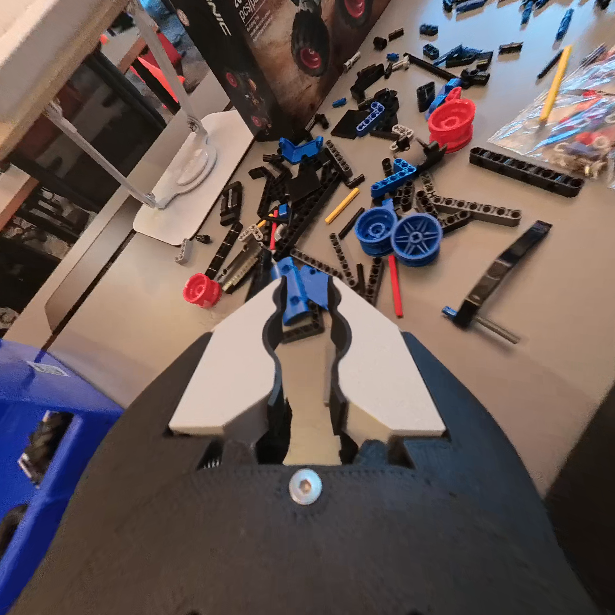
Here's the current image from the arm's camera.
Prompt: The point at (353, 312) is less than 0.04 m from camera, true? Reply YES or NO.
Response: NO.

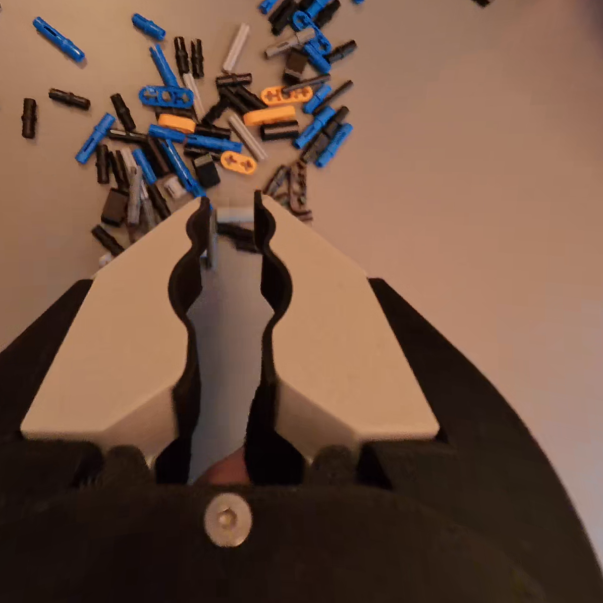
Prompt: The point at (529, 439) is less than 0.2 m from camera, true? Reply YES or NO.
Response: YES.

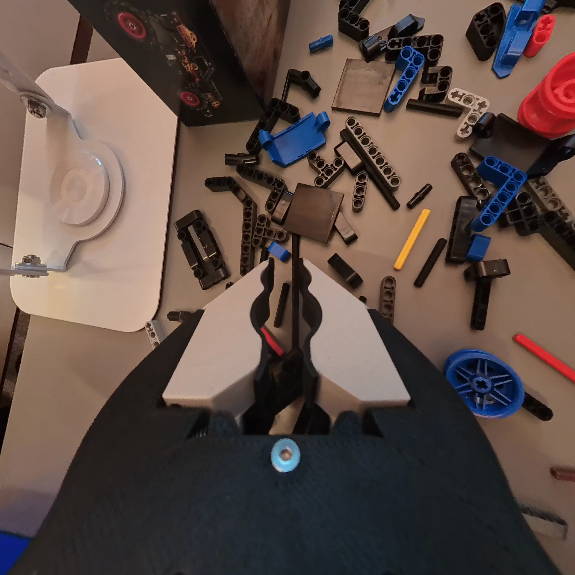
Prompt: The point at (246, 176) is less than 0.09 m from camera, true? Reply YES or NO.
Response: NO.

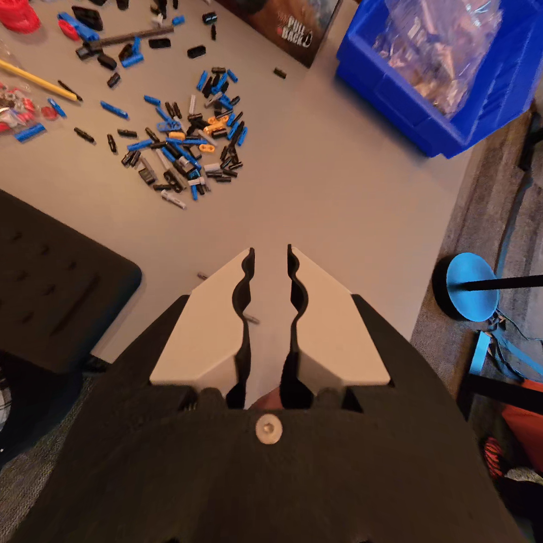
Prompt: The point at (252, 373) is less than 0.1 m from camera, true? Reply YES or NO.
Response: NO.

